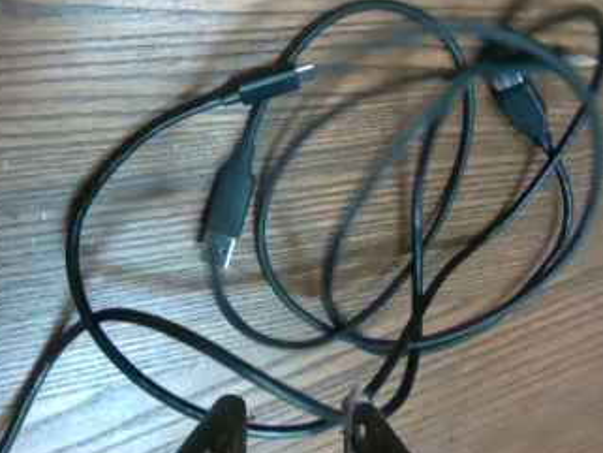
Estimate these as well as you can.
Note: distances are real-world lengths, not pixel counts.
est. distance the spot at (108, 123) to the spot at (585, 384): 32.5 centimetres
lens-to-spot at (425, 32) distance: 25.2 centimetres
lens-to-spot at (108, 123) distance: 21.9 centimetres
